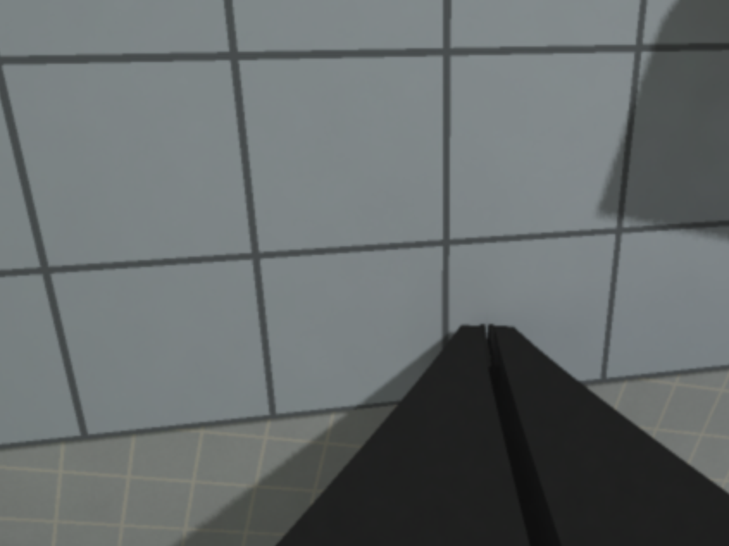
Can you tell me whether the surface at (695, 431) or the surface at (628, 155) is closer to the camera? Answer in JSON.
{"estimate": "surface at (628, 155)"}
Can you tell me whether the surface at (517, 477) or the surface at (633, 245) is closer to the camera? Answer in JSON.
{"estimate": "surface at (517, 477)"}
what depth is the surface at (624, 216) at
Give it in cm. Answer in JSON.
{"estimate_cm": 12}
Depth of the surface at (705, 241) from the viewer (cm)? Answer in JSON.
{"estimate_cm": 13}
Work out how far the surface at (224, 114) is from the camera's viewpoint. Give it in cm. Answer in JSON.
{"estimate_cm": 11}
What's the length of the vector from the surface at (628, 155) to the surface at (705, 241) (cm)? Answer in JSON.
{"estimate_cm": 3}
